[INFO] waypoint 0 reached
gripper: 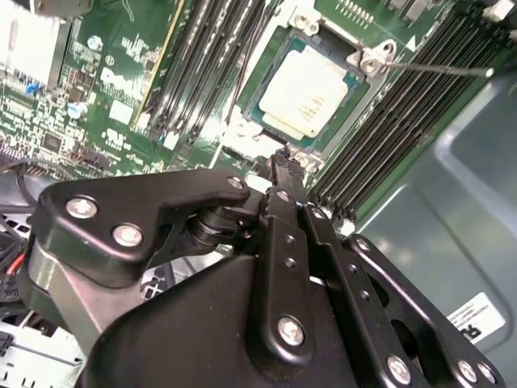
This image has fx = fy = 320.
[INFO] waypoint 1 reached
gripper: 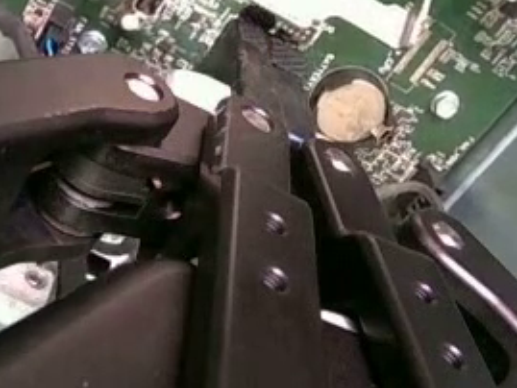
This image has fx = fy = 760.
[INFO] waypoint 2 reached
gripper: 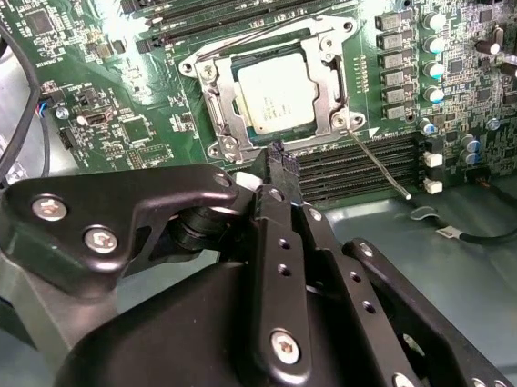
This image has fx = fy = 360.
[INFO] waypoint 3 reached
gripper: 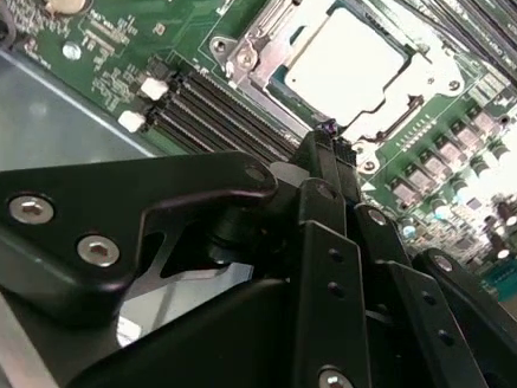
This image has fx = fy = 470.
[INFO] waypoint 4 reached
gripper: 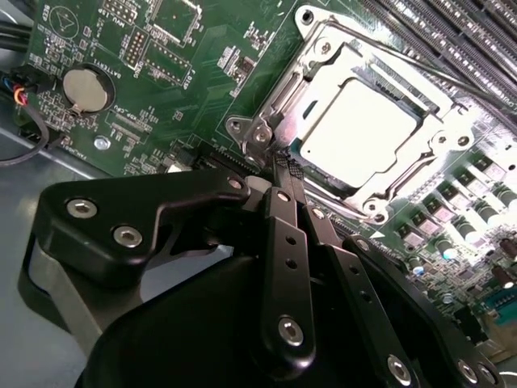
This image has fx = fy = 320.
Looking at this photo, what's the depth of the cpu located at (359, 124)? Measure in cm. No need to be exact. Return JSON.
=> {"result_cm": 14}
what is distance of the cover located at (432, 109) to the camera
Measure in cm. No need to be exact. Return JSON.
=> {"result_cm": 14}
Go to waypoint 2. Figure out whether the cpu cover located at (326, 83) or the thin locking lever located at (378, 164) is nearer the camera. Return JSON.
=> {"result": "cpu cover"}
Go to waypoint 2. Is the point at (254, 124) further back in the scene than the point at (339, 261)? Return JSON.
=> {"result": true}
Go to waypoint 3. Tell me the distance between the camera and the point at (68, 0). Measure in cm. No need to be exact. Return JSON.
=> {"result_cm": 20}
